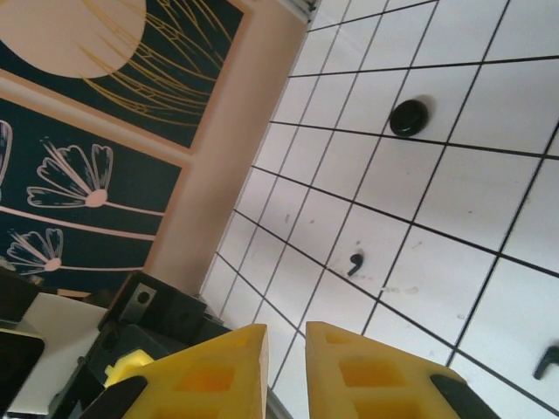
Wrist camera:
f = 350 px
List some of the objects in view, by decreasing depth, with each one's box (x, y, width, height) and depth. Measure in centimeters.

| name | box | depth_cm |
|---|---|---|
| floral wall art | [0, 0, 243, 148] | 65.6 |
| floral wall art | [0, 100, 181, 192] | 65.2 |
| small black hook | [348, 253, 16, 24] | 44.2 |
| black plastic part | [390, 100, 39, 37] | 43.0 |
| black plastic part | [98, 271, 109, 74] | 18.2 |
| black plastic part | [47, 358, 57, 61] | 15.3 |
| black plastic part | [86, 322, 102, 60] | 15.1 |

